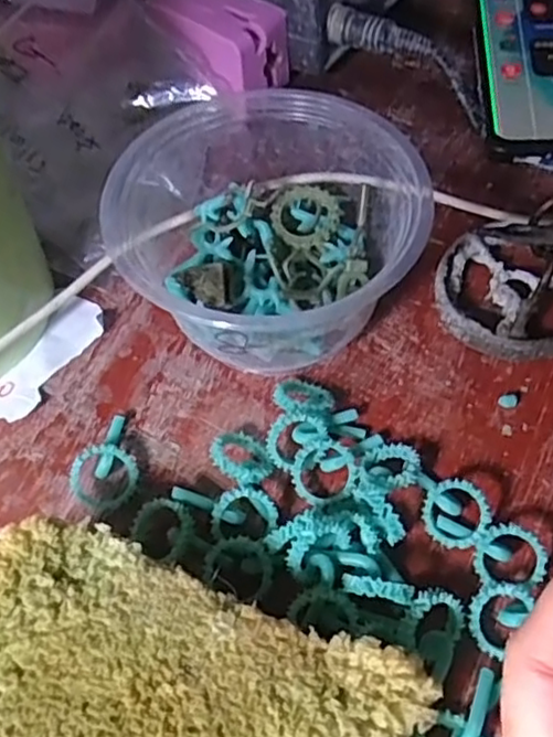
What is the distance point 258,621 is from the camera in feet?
0.616

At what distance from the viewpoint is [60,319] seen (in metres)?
0.303

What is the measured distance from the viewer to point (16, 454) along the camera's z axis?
269 mm

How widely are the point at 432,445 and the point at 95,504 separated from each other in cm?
12.4

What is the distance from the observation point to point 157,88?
344 mm

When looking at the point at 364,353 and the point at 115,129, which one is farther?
the point at 115,129

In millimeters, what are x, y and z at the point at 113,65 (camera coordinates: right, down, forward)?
(-80, -149, 348)

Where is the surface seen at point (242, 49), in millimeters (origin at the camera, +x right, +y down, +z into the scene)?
(-16, -150, 331)

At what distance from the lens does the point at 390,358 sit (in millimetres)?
282

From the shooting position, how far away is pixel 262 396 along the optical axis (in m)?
0.275

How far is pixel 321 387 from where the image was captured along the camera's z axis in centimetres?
27.1

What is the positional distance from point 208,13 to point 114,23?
0.049 m

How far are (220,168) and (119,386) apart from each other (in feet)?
0.326

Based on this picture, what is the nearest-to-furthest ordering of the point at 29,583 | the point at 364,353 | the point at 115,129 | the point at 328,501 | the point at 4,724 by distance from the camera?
the point at 4,724, the point at 29,583, the point at 328,501, the point at 364,353, the point at 115,129

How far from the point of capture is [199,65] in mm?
348

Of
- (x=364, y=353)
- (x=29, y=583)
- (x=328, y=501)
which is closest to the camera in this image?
(x=29, y=583)

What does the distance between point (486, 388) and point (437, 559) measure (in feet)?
0.239

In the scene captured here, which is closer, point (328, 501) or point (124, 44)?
point (328, 501)

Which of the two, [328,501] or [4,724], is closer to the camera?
[4,724]

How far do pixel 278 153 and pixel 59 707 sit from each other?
0.218 metres

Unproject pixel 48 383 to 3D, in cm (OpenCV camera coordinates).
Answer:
(-9.2, 0.6, 28.5)

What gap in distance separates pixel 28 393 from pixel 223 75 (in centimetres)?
18.3

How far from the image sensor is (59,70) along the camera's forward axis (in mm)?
353
